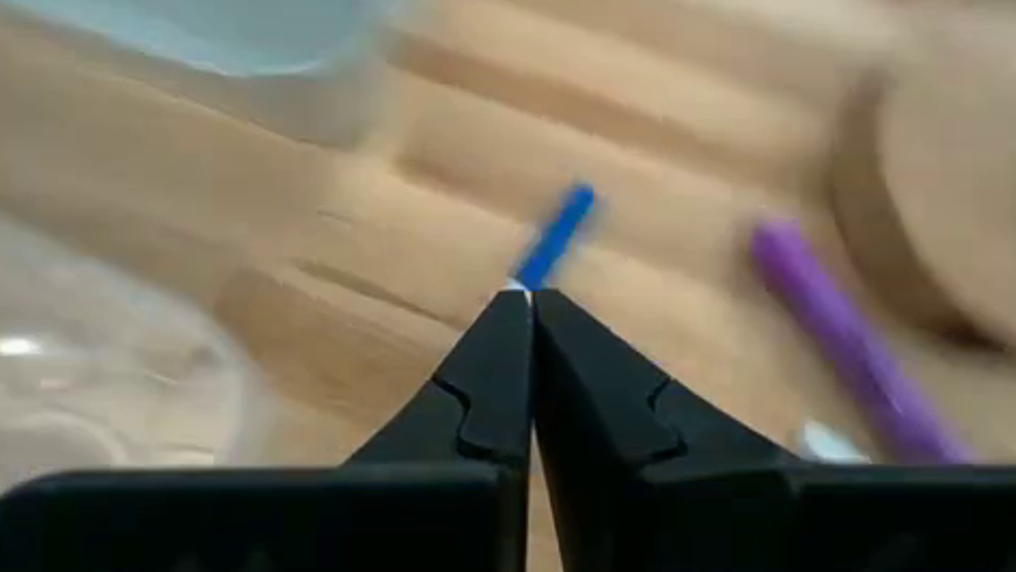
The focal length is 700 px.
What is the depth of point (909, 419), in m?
0.24
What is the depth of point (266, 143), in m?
0.27
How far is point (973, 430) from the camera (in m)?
0.26
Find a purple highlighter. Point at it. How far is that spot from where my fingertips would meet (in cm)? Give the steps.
Where the fingertips would meet: at (537, 316), depth ≈ 10.9 cm
Purple highlighter: at (922, 443), depth ≈ 24.3 cm
Ahead = object depth - fingertip depth = 24.3 - 10.9 = 13.4 cm
Right of the fingertips ≈ 14.8 cm
Down from the fingertips ≈ 6.8 cm
Distance = sqrt(ahead^2 + right^2 + down^2) = sqrt(13.4^2 + 14.8^2 + 6.8^2) = 21.1 cm
